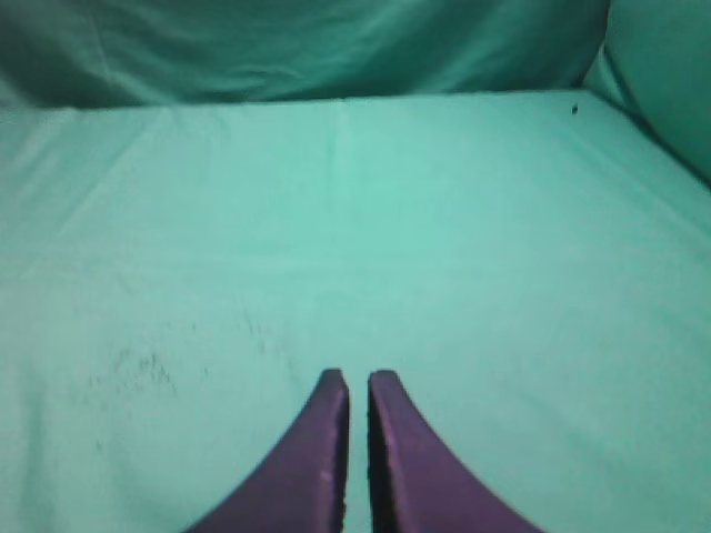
**Does the gap between the lens and the surface at column 653, row 512 exceed 57 cm? Reply YES or NO.**
NO.

**Measure how far the surface at column 694, row 290 and the surface at column 531, row 144 are from each other.**
24.2 cm.

**Pick the farther one: the surface at column 210, row 263 or the surface at column 531, row 144.**
The surface at column 531, row 144.

**Please tell me the depth of the surface at column 40, row 129 as seen from the camera.**
67.9 cm.

**Which of the surface at column 694, row 290 or the surface at column 339, row 198 is the shorter distance from the camera?**
The surface at column 694, row 290.

